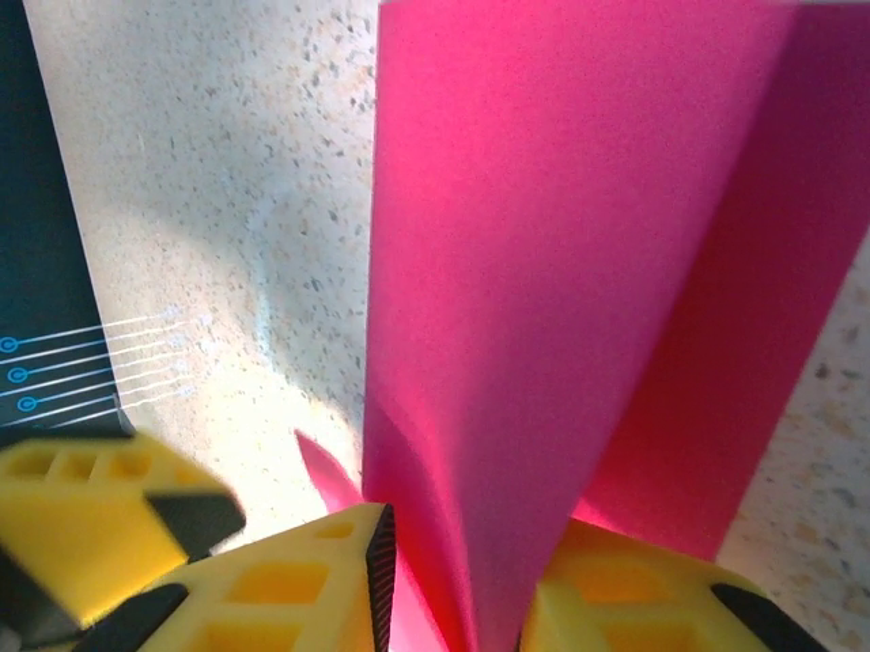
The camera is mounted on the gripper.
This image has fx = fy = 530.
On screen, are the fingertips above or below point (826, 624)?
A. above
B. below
A
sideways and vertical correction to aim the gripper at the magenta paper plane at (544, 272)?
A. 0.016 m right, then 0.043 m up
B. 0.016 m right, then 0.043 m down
A
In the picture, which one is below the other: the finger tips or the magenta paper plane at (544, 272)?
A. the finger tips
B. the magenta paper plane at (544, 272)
A
